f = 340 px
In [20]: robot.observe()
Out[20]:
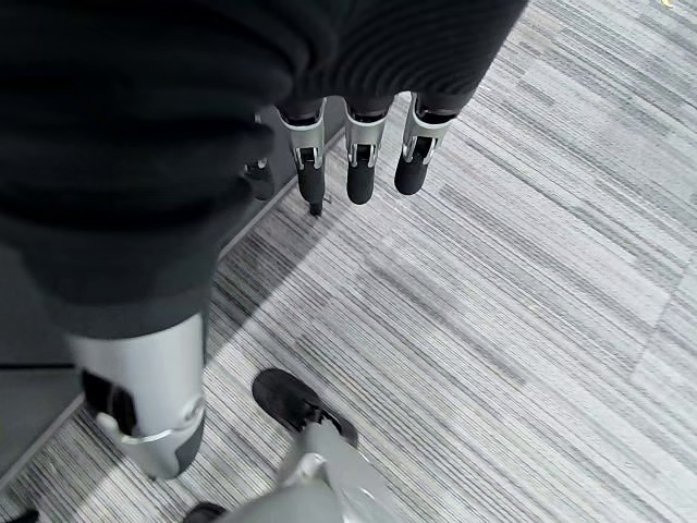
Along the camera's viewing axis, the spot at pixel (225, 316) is 61 cm out.
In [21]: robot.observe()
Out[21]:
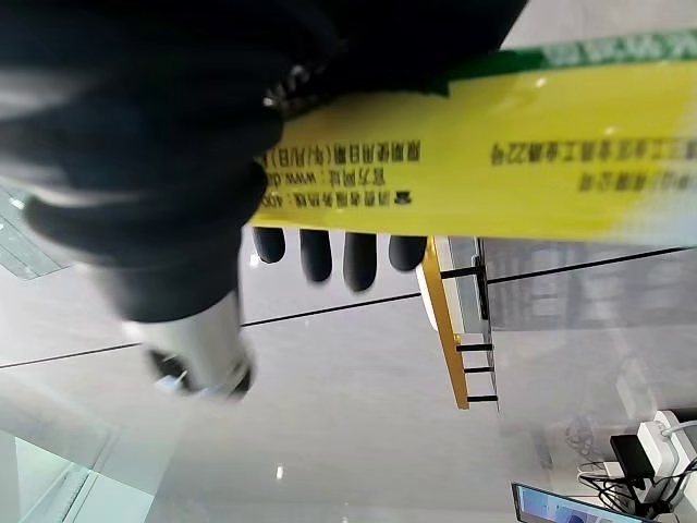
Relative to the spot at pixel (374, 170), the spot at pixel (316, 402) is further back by 70 cm.
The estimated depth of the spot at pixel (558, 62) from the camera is 6 cm.
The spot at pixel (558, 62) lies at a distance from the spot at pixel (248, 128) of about 6 cm.
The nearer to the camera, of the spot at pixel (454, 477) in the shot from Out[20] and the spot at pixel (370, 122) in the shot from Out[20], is the spot at pixel (370, 122) in the shot from Out[20].
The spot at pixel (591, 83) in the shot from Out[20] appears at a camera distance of 75 cm.
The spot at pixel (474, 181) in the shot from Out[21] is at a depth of 8 cm.
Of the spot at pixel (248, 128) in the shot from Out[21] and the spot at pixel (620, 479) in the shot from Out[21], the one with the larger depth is the spot at pixel (620, 479) in the shot from Out[21].
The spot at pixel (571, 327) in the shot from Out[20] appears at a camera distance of 61 cm.
